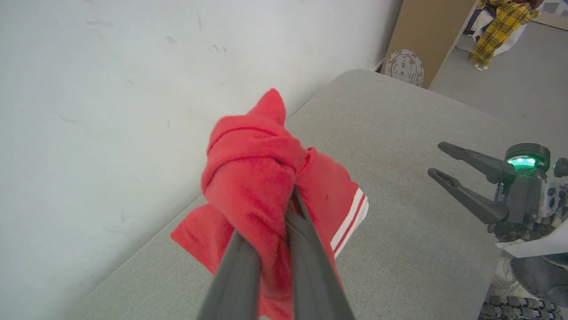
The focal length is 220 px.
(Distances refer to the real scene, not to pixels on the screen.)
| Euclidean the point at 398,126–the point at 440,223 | 26.2 centimeters |
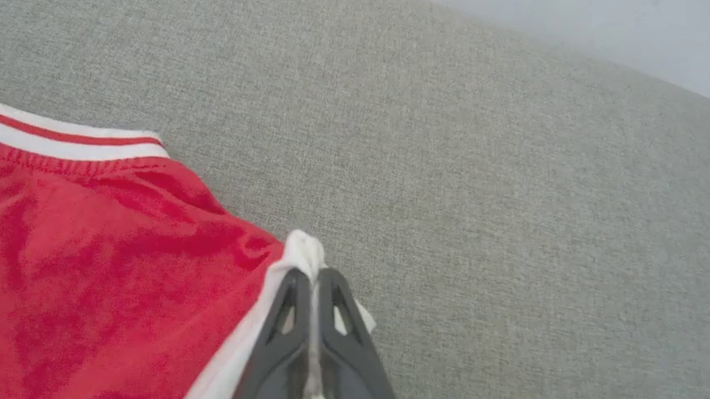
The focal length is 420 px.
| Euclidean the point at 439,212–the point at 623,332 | 10.0 centimeters |
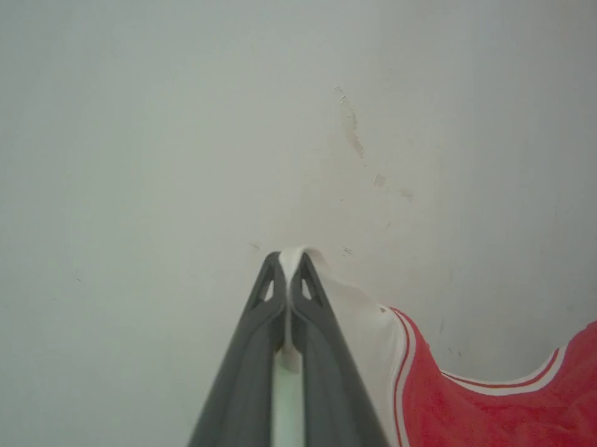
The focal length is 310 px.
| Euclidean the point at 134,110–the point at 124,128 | 2.2 centimeters |
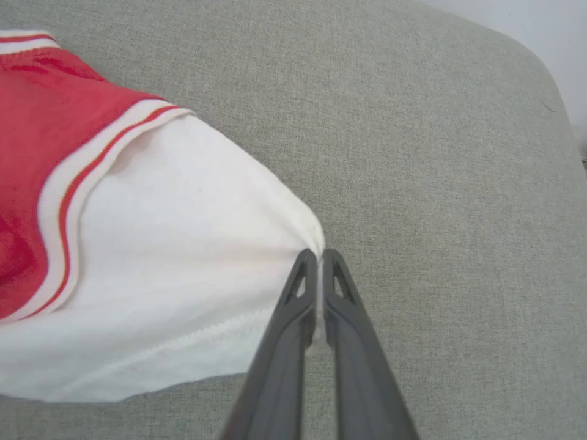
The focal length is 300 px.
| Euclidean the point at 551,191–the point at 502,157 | 5.7 centimeters |
